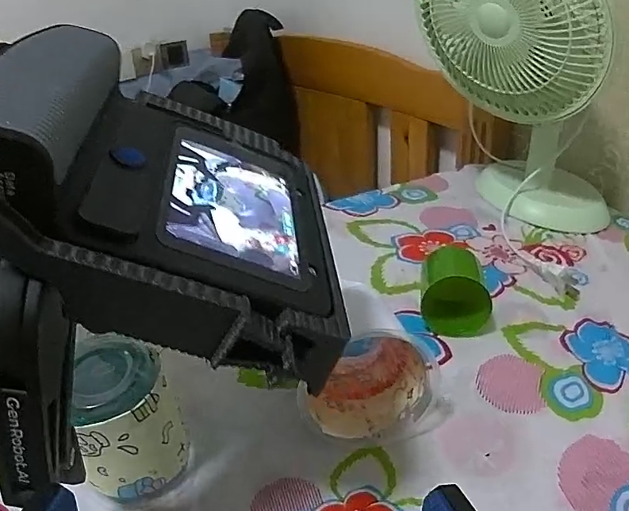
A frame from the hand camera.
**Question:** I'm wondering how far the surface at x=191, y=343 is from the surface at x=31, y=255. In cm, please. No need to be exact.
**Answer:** 5

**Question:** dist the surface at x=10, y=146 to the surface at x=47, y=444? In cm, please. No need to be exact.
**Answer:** 9

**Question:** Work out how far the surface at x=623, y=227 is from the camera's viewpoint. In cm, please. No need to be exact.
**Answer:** 52

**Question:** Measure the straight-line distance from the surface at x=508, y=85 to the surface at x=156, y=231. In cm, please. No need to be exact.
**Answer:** 43

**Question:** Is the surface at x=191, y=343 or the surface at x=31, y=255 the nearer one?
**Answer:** surface at x=31, y=255

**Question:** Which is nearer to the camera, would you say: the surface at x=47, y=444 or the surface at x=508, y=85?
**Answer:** surface at x=47, y=444

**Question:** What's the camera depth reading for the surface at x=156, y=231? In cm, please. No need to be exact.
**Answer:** 12

